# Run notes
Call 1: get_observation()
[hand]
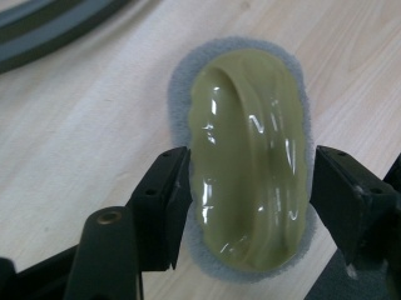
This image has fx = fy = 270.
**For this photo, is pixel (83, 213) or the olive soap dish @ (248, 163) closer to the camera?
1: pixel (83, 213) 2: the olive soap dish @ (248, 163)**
2

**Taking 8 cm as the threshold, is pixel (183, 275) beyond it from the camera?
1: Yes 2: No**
1

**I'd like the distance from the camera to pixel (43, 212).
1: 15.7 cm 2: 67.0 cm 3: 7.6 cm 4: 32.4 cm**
1

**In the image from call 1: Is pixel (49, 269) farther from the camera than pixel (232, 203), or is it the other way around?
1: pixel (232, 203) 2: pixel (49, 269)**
1

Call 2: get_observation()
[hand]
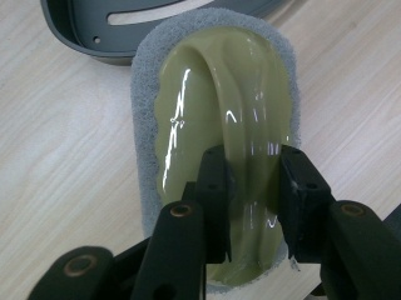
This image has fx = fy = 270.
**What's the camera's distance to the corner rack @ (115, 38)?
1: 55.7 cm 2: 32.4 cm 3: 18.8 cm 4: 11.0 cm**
3

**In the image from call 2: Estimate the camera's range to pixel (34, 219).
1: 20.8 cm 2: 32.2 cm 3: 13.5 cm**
1

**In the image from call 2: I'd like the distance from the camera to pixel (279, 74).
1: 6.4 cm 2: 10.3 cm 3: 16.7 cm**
2

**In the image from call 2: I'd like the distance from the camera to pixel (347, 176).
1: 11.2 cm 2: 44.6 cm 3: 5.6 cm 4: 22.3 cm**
4

